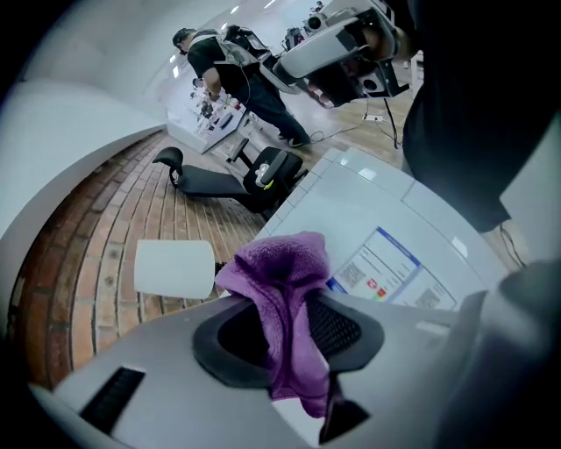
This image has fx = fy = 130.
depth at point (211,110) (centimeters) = 263.6
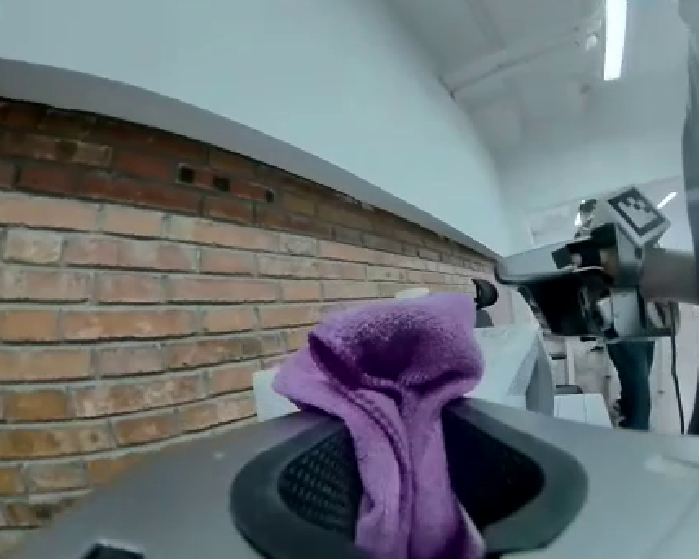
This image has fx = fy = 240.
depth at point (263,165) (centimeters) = 59.1
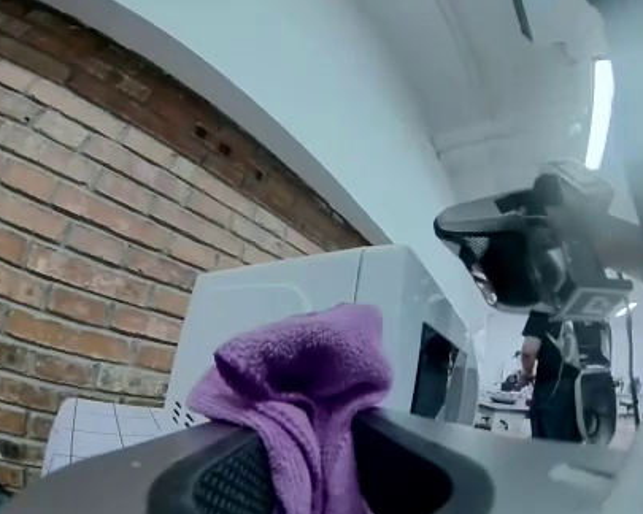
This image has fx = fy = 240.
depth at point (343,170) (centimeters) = 76.1
